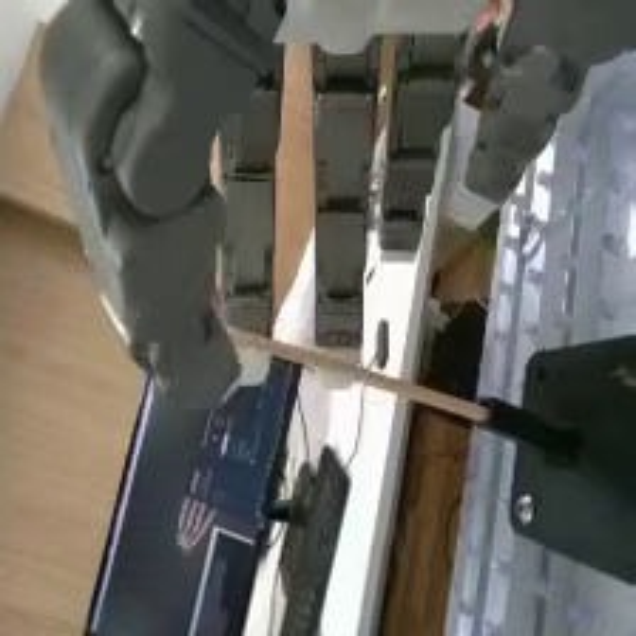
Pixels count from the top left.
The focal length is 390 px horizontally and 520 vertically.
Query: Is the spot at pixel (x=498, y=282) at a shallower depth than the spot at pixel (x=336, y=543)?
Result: yes
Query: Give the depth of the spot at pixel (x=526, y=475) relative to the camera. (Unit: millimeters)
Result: 194 mm
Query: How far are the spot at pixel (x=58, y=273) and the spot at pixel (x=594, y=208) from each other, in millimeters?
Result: 2822 mm
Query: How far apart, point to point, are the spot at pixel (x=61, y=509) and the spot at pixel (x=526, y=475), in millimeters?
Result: 2727 mm
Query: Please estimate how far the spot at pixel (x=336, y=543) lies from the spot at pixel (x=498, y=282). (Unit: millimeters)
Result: 476 mm
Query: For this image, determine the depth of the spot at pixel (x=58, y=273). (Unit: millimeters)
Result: 2392 mm
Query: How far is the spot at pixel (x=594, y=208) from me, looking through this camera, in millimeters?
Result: 213 mm
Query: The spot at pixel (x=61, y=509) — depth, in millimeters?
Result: 2241 mm
